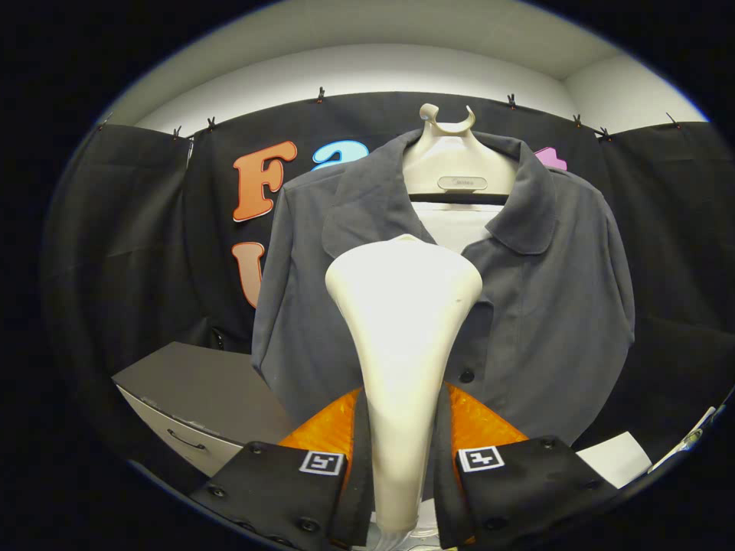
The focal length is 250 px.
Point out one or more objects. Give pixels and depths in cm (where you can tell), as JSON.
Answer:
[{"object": "cream plastic hanger", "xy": [451, 164]}, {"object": "dark grey collared shirt", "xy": [541, 306], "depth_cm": 19.5}]

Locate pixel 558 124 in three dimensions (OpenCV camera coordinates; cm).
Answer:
(87.5, -87.1, 67.4)

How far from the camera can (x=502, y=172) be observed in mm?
211

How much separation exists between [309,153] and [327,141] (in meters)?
0.086

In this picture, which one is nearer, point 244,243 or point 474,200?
point 474,200

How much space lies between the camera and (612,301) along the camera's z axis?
0.565 ft

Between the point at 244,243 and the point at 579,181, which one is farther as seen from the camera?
the point at 244,243

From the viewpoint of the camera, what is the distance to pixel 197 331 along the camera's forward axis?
930 mm

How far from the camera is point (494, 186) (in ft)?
0.685

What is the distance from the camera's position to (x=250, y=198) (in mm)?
883

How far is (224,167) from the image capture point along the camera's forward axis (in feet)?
2.813

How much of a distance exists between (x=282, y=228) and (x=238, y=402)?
15.01 inches

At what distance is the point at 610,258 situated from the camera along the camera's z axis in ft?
0.571

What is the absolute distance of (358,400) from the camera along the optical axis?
0.403ft

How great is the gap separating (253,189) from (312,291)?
0.876 m

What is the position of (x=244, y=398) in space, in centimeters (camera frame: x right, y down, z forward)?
(-24.9, 26.5, 37.3)

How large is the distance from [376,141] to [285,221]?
2.547ft

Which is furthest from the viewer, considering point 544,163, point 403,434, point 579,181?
point 544,163
